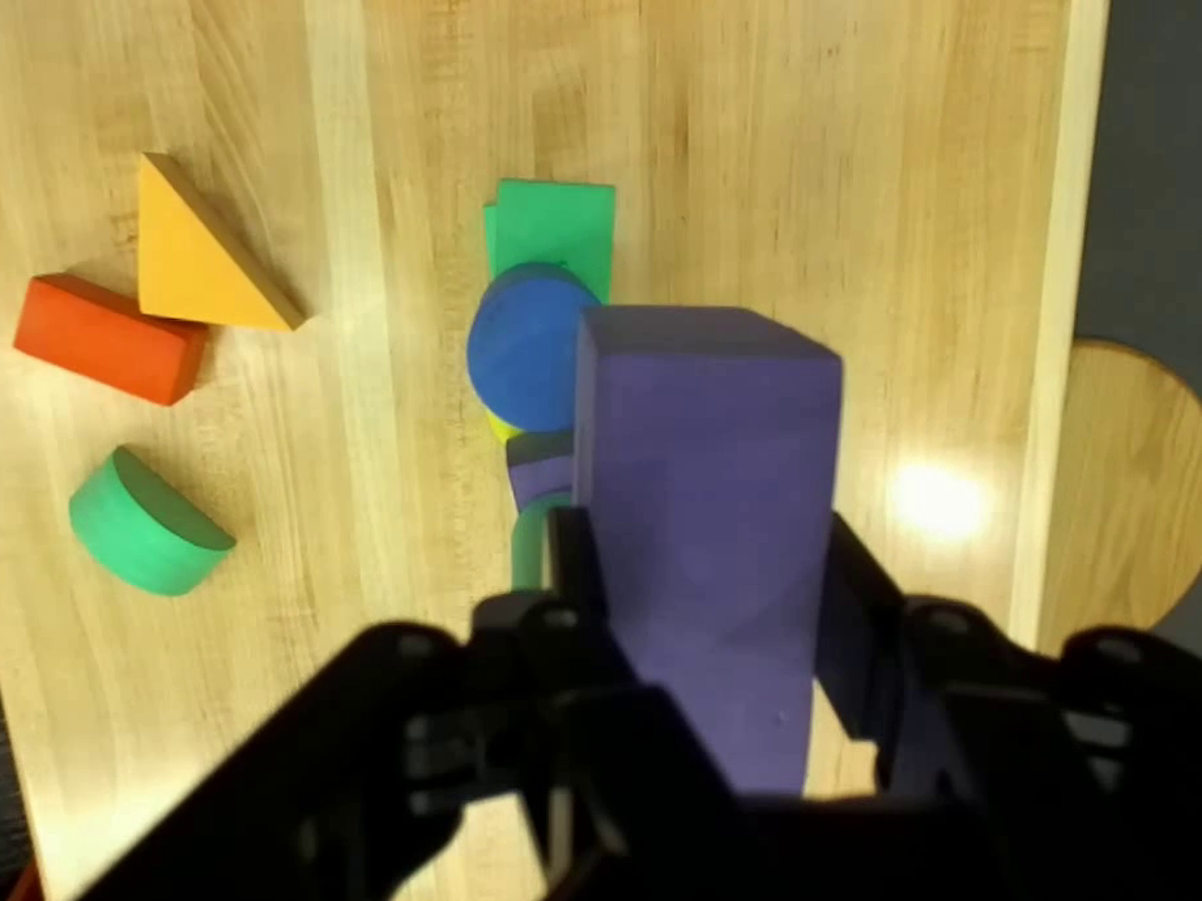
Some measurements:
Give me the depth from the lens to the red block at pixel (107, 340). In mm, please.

The camera is 452 mm from the red block at pixel (107, 340).

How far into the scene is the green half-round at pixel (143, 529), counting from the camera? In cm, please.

Somewhere near 47.7 cm.

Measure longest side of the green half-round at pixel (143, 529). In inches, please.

Best guess, 3.0 in.

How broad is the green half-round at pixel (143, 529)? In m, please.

0.053 m, roughly.

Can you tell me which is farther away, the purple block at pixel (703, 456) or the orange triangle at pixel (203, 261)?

Farther: the orange triangle

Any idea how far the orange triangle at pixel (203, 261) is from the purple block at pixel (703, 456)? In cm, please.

Just about 35.9 cm.

